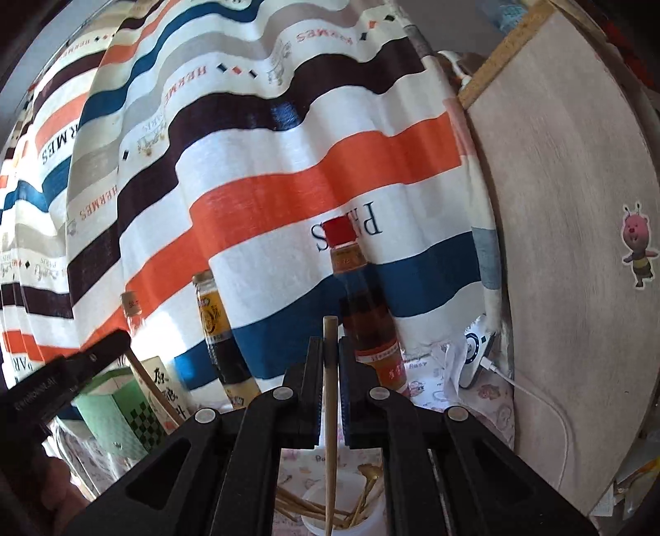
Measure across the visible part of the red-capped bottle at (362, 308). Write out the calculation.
True size ≈ 5.6 cm
Edge pixels: (341, 314), (386, 303)
Size in the image = √((386 − 341)² + (314 − 303)²) = 46 px
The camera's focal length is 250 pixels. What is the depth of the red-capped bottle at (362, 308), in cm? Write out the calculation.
Distance from the camera = focal length × true size ÷ size in the image = 250 × 5.6 ÷ 46 = 30.4 cm
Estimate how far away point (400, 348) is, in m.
0.302
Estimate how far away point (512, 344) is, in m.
0.243
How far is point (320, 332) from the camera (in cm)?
29.1
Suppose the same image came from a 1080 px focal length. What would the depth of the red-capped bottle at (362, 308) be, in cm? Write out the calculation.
Distance from the camera = focal length × true size ÷ size in the image = 1080 × 5.6 ÷ 46 = 131.5 cm
